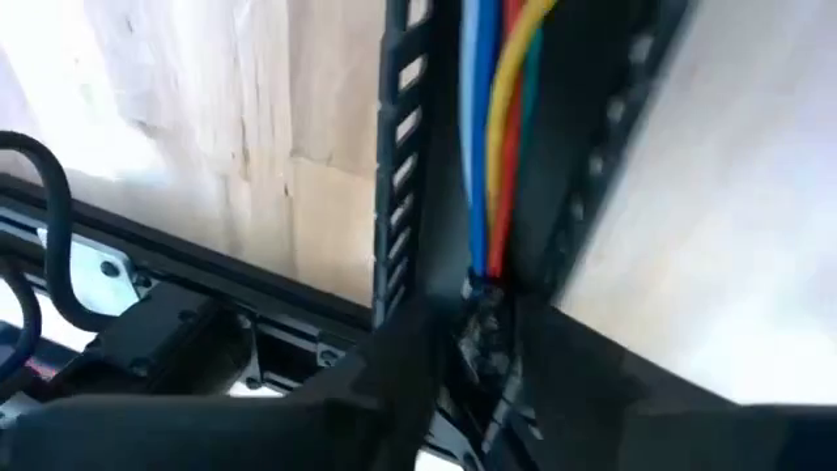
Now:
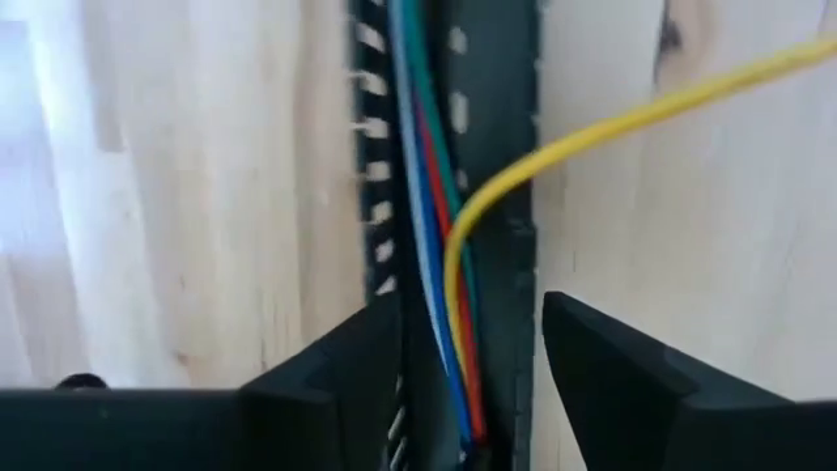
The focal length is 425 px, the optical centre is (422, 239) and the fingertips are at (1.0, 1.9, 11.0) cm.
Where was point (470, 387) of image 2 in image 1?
[494, 228]
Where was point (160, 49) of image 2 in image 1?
out of view
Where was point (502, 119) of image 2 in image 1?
out of view
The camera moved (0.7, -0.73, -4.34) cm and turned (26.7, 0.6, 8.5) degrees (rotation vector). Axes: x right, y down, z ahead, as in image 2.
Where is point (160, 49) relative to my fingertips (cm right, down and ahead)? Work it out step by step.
Match in image 1: out of view, so can't triangulate
Depth by eye: about 17.5 cm
Right of the camera: about -11.0 cm
Down from the camera: about -8.0 cm
Offset = (right, down, depth) - fingertips = (-11.0, -8.0, 17.5) - (1.0, 1.9, 11.0) = (-12.0, -9.9, 6.5) cm
Would closing now pinch that exact spot? no
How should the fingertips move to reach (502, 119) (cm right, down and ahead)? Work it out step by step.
Match in image 1: out of view, so can't triangulate
Depth by eye: about 14.5 cm
Right of the camera = (x - centre x) * depth / focal length = (502 - 422) * 14.5 / 425 = 2.7 cm
Down from the camera = (y - centre y) * depth / focal length = (119 - 239) * 14.5 / 425 = -4.1 cm
Offset = (right, down, depth) - fingertips = (2.7, -4.1, 14.5) - (1.0, 1.9, 11.0) = (1.7, -6.0, 3.5) cm
Would closing now pinch that exact spot? no
